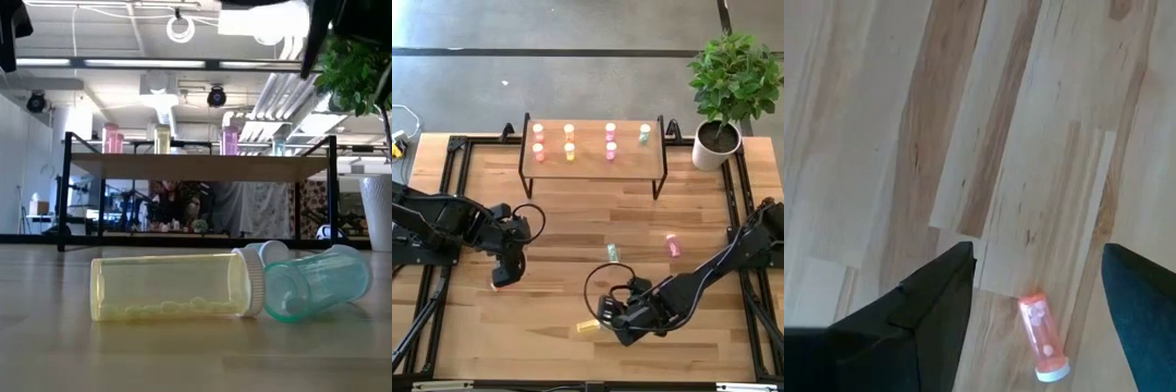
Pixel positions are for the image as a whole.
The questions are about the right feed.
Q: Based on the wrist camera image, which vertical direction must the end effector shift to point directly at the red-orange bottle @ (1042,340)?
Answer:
down
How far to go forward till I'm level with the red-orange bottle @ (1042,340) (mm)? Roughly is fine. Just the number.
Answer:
134
